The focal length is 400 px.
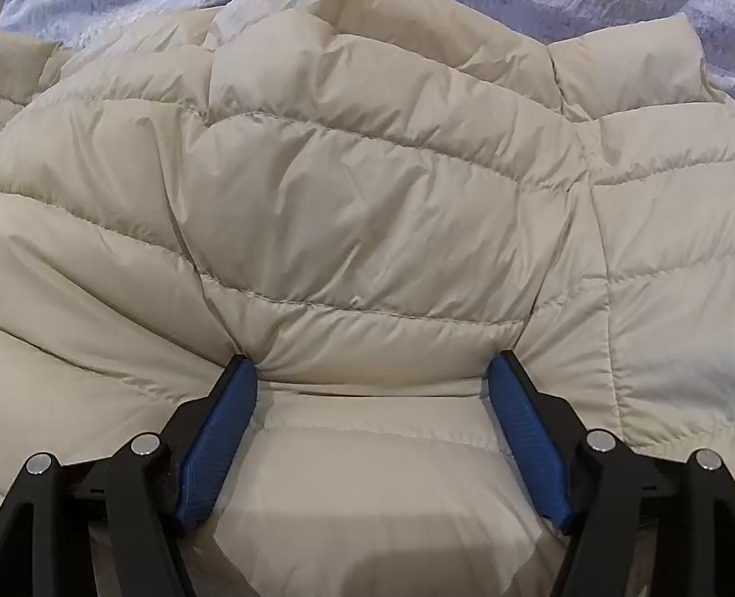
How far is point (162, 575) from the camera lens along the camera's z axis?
0.044 meters

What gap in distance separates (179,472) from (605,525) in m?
0.079

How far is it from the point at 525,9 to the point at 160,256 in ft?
1.156

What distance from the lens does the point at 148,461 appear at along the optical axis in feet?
0.223

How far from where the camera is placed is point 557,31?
27.7 centimetres

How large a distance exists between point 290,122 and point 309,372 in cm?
7.1

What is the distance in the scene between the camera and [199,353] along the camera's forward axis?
0.383 feet

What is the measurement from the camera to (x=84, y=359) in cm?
9.6

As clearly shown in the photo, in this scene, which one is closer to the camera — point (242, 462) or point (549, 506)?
point (549, 506)

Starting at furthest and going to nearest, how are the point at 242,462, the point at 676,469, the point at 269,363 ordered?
the point at 269,363, the point at 242,462, the point at 676,469

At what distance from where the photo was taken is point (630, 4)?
0.230 metres

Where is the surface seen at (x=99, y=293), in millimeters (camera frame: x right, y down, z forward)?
(-79, 0, 102)

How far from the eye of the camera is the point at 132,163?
0.101 metres

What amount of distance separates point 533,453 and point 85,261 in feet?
0.426

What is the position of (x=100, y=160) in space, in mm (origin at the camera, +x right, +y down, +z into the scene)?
(-83, -40, 100)

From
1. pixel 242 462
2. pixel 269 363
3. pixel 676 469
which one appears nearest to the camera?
pixel 676 469

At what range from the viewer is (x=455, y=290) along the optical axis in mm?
116

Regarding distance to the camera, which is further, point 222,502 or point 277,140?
point 277,140

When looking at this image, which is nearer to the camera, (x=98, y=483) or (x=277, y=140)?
(x=98, y=483)

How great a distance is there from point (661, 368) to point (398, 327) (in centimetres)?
8.1

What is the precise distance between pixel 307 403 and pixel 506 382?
5.7cm

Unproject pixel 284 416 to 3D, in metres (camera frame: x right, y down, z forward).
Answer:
(-0.024, 0.034, 0.112)

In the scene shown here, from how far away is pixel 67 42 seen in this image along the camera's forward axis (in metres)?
0.317
